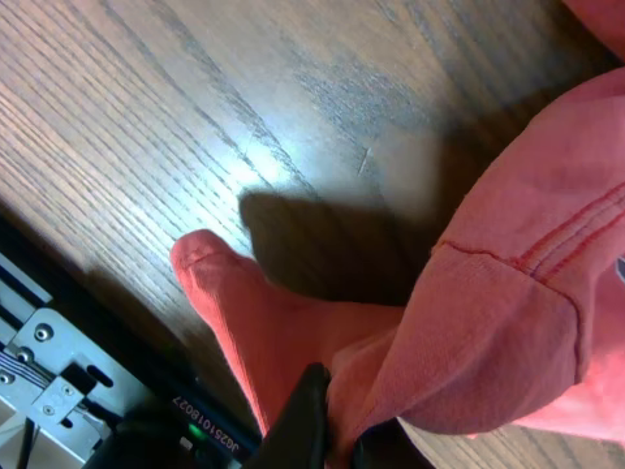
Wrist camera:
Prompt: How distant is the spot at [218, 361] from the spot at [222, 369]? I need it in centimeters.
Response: 0.6 centimeters.

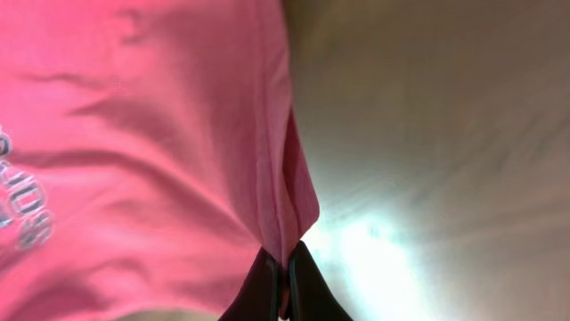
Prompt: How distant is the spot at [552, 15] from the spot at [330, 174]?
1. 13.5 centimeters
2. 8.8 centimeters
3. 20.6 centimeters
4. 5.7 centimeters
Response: 3

